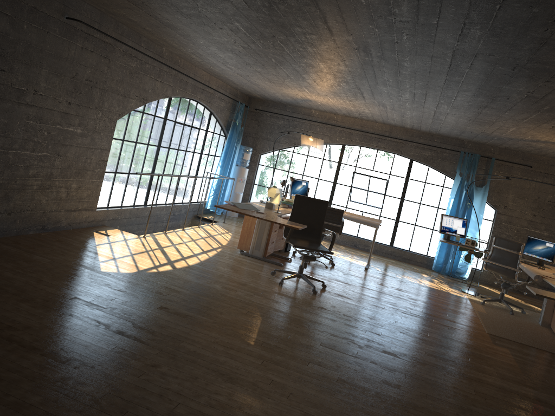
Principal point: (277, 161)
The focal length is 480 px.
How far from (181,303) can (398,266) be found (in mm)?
5419

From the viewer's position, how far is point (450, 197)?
8.88 meters

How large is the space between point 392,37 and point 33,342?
10.6ft

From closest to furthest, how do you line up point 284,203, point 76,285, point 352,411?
point 352,411 < point 76,285 < point 284,203

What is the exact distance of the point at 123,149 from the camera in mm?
33047

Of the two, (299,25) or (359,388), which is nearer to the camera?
(359,388)

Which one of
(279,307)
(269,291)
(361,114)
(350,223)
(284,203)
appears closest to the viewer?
(279,307)

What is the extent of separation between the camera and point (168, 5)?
437cm

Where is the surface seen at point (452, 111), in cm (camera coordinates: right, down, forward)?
(232, -66, 636)

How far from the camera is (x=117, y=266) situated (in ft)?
15.2

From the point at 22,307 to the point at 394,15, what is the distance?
10.5 feet

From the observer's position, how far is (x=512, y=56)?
3.54m

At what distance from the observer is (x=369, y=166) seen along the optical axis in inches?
905

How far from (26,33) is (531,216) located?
27.5ft

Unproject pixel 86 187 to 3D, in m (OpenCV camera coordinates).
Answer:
(-2.30, 0.31, 5.76)

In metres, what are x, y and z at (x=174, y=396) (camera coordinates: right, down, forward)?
(-0.56, 1.27, 2.59)

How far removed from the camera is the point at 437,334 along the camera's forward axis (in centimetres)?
489

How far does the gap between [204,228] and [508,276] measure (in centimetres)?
458

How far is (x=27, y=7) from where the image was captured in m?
4.39

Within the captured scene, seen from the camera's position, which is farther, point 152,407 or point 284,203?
point 284,203

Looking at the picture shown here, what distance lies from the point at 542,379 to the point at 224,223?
18.3ft

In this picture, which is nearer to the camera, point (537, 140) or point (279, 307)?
point (279, 307)

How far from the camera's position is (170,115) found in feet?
117
